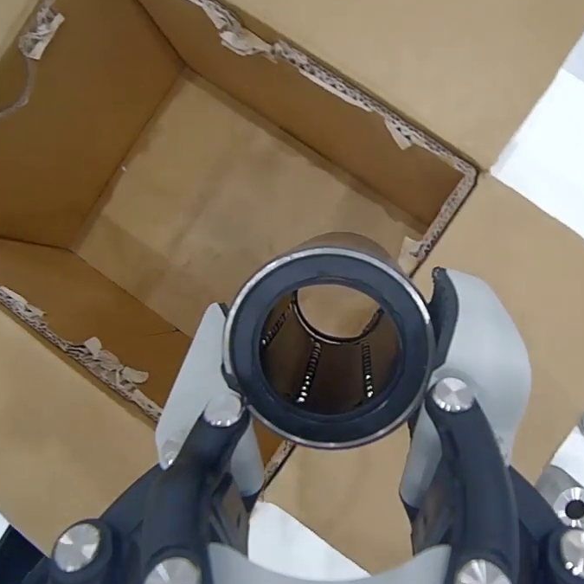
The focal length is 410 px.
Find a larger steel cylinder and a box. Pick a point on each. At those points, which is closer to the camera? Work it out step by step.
Larger steel cylinder: at (331, 371), depth ≈ 12.3 cm
Box: at (101, 121), depth ≈ 35.2 cm
Compare the depths: 12.3 < 35.2
Answer: larger steel cylinder
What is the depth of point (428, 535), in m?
0.078
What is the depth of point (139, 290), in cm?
40.2
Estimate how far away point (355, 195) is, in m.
0.388
